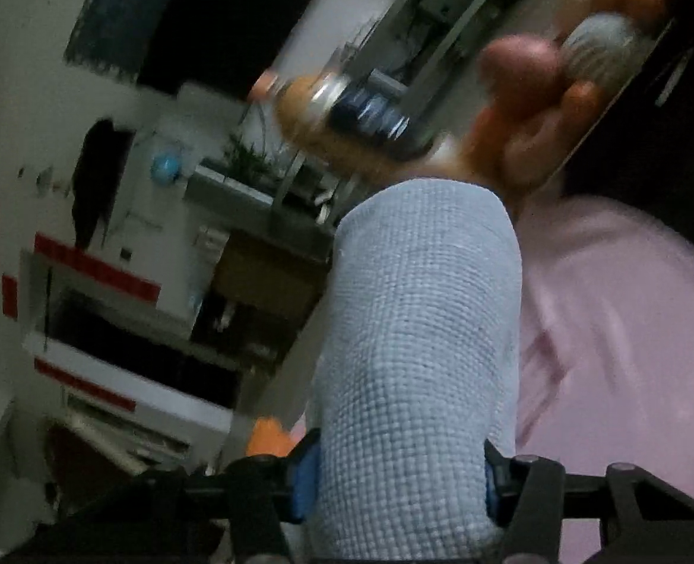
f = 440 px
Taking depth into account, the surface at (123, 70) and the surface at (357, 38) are 1.3m apart.
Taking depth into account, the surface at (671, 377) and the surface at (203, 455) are 4.3m apart.
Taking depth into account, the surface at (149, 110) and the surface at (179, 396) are 2.5m apart.
